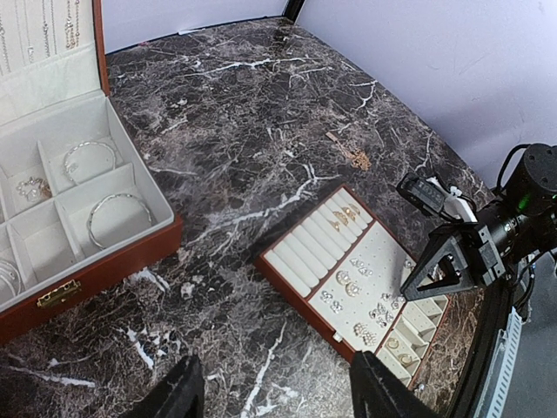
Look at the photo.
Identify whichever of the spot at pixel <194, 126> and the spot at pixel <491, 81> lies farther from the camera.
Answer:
The spot at pixel <491, 81>.
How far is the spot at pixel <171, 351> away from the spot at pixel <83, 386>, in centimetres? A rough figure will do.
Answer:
9 cm.
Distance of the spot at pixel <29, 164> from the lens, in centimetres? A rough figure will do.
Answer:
25 cm.
